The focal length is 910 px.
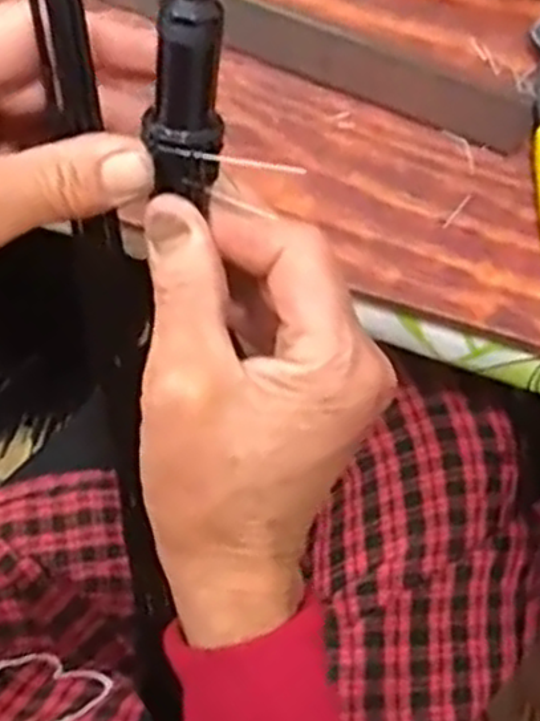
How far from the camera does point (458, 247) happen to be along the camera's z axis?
0.427m

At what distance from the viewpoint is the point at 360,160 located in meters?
0.443

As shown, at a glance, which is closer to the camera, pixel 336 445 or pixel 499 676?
pixel 336 445

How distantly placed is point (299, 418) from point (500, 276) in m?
0.189

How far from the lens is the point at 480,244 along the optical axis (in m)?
0.427

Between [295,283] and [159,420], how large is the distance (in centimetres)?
5.6

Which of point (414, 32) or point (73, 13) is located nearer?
point (73, 13)

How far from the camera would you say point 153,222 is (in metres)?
0.282

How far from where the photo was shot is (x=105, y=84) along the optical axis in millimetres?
289

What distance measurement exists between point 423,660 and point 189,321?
25.9cm

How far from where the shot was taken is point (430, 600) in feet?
1.501

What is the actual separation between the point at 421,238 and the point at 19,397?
873mm

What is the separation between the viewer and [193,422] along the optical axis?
266 mm

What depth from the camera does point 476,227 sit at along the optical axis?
0.430 m

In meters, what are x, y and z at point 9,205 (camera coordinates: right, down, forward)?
(-0.074, -0.044, 0.266)

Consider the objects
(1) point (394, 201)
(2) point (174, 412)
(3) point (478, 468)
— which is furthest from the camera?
(3) point (478, 468)

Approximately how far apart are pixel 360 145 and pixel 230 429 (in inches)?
8.87

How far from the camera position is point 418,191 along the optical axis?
438 millimetres

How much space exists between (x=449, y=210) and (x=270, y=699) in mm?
246

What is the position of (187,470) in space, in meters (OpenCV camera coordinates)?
(-0.024, 0.032, 0.269)

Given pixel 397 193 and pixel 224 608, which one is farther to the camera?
pixel 397 193

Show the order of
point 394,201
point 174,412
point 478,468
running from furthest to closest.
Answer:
point 478,468
point 394,201
point 174,412

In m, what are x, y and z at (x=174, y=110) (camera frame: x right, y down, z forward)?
(-0.028, -0.073, 0.269)
